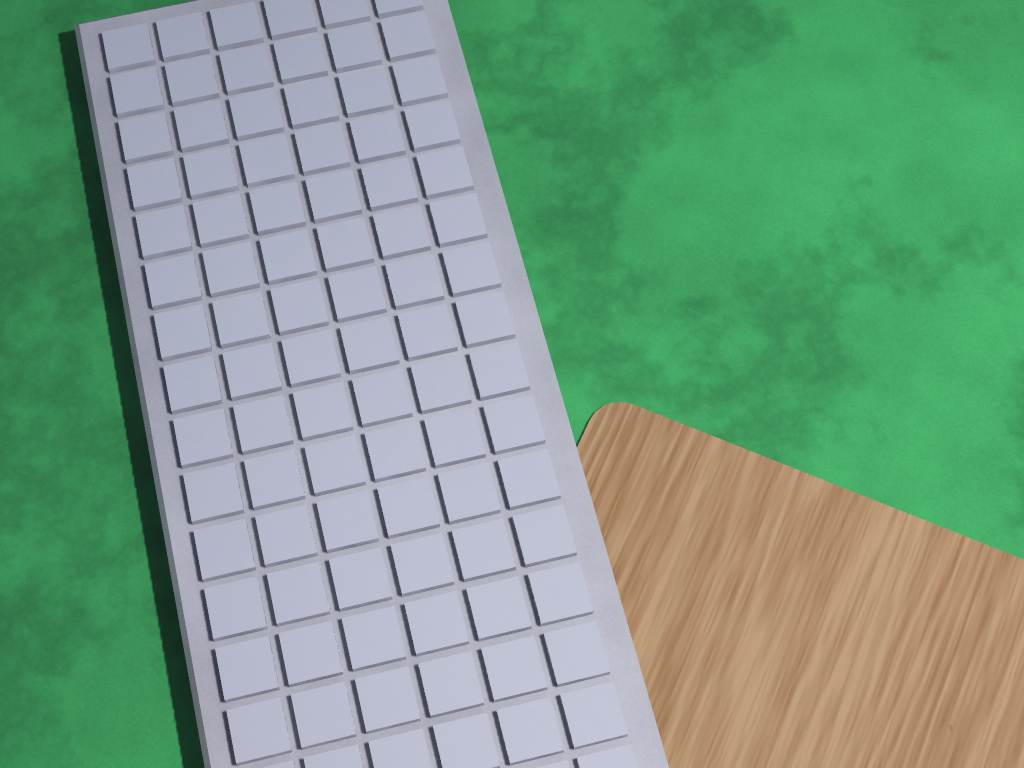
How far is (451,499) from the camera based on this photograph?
1.760ft

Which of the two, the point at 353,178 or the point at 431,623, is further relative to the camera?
the point at 353,178

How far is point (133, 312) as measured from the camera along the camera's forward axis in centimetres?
56.7

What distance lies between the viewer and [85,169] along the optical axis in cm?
60.9

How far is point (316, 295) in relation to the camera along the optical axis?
1.858 ft

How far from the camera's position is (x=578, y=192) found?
0.60 metres

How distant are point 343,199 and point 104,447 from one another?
11.2 centimetres

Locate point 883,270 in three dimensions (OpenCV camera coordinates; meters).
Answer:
(0.125, -0.038, 0.592)

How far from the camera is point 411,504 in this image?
0.54m

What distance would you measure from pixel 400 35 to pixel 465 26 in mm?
34

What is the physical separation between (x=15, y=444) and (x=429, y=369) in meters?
0.14

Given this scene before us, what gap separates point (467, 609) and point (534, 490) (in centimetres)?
4.2

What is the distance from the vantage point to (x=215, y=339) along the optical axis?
563 millimetres

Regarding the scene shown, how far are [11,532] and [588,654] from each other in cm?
18.6

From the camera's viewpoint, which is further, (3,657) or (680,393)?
(680,393)

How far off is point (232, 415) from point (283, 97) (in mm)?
120

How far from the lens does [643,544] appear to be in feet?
1.80

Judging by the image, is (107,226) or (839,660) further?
(107,226)

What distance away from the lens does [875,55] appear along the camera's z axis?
62.9cm

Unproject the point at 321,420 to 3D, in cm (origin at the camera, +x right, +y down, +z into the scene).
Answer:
(-5.9, 1.1, 54.8)

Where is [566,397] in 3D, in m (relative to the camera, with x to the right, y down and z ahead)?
(0.018, 0.004, 0.572)
